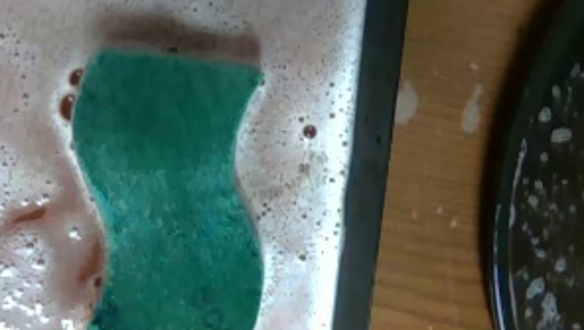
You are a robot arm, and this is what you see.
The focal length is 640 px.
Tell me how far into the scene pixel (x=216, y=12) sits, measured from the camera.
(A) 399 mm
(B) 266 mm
(B) 266 mm
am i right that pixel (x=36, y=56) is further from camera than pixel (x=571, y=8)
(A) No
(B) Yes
(A) No
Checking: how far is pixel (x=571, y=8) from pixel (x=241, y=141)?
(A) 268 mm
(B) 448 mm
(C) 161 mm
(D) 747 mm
(C) 161 mm
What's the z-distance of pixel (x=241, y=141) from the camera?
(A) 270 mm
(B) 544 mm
(A) 270 mm
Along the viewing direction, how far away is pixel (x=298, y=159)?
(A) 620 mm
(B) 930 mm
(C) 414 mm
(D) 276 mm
(D) 276 mm
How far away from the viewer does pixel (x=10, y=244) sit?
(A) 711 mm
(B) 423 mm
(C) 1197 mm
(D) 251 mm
(D) 251 mm
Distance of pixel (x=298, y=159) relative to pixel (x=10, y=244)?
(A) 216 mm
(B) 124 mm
(B) 124 mm
